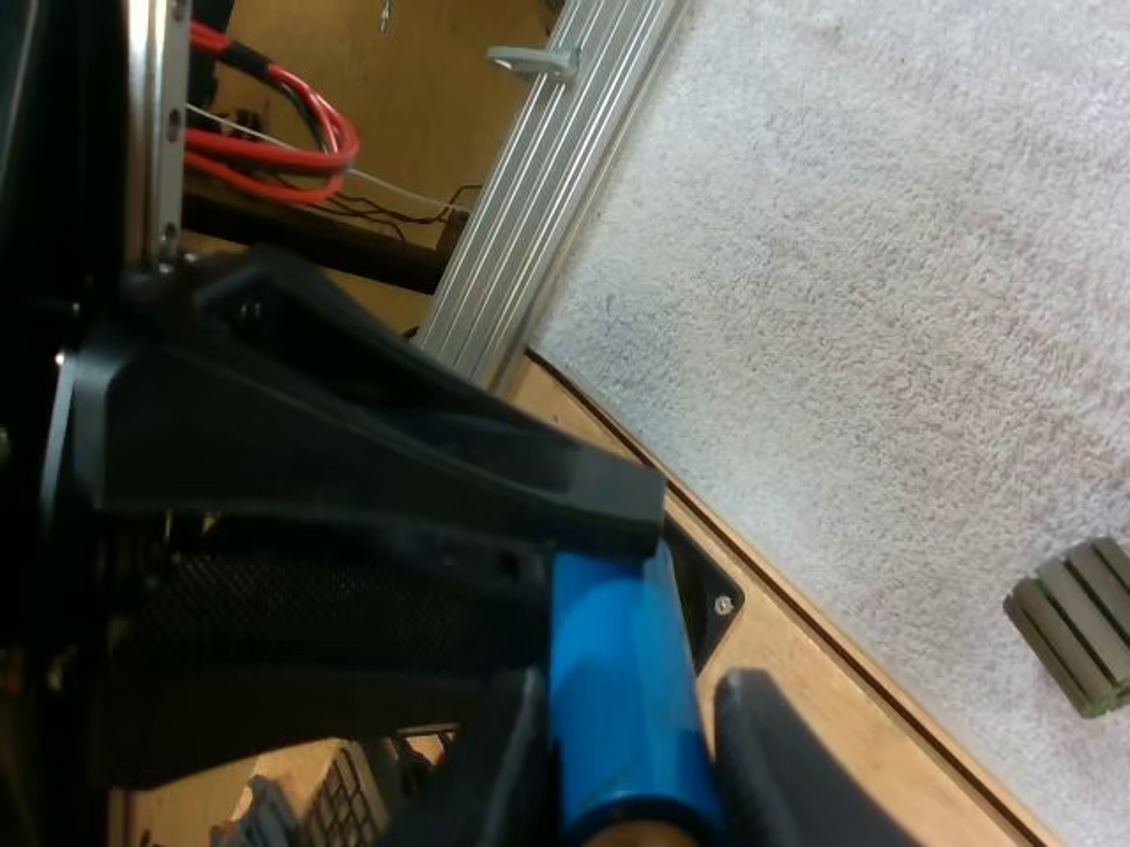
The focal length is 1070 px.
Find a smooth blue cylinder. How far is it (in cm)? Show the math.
Pixel: (625, 724)
Opposite edges: (550, 707), (694, 692)
Span in the image = sqrt((694 - 550)**2 + (707 - 692)**2) = 145 px
True span ~ 1.6 cm
Distance = focal length * true span / span in the image = 1070 * 1.6 / 145 = 11.8 cm
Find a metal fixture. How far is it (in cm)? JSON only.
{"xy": [497, 283], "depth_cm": 60.0}
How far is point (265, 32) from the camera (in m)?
2.67
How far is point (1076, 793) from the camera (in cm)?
35.1
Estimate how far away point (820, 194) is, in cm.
46.1
